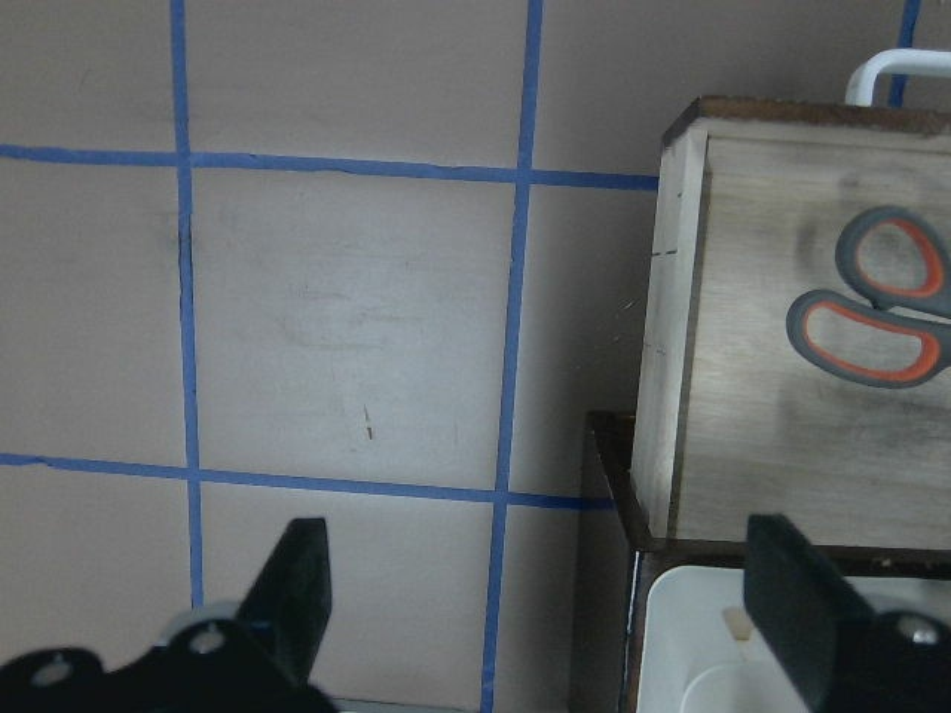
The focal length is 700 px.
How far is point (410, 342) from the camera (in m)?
0.51
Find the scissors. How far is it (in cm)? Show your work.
Position in the image: (929, 297)
Edge pixels: (868, 210), (868, 385)
Size in pixels = 385 − 210 = 175 px
Physical size ≈ 9.2 cm
Depth = focal length × physical size / size in pixels = 700 × 9.2 / 175 = 36.8 cm
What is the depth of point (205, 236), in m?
0.50
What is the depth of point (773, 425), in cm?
37.5
